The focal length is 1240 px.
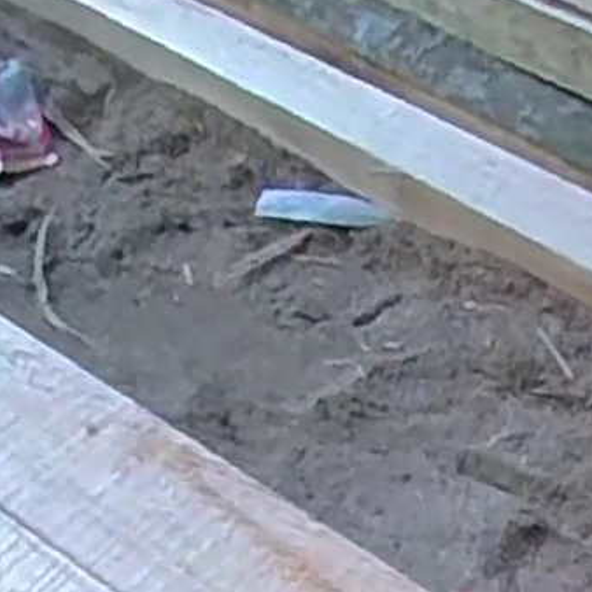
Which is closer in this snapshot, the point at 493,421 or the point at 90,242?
the point at 493,421

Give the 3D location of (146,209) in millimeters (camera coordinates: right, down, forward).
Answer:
(-107, -61, 909)

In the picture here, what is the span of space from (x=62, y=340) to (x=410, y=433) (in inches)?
9.59

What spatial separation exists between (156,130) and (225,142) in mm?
60

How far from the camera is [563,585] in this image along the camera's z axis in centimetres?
65.0

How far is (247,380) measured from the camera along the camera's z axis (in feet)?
2.572

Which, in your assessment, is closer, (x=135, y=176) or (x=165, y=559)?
(x=165, y=559)

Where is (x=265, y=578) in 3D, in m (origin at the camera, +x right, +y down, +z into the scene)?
(-0.010, 0.091, 0.395)

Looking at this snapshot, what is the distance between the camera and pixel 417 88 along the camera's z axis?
2.937 feet

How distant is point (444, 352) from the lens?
0.772m

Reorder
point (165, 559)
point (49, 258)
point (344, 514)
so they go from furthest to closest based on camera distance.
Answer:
point (49, 258) > point (344, 514) > point (165, 559)

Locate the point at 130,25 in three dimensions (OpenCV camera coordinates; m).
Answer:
(-0.126, -0.206, 0.985)

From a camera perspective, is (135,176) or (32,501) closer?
(32,501)

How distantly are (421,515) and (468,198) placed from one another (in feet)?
0.741

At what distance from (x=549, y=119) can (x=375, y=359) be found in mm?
222

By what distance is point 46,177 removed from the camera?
928 millimetres

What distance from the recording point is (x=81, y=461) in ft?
1.420

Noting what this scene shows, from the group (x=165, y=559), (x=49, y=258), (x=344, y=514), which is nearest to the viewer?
(x=165, y=559)

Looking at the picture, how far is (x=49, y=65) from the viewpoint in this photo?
101.5 cm

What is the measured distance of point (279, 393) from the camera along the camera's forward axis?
77.9 centimetres

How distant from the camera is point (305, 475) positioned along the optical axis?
2.357ft

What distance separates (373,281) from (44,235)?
0.782 feet

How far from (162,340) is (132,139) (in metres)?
0.198
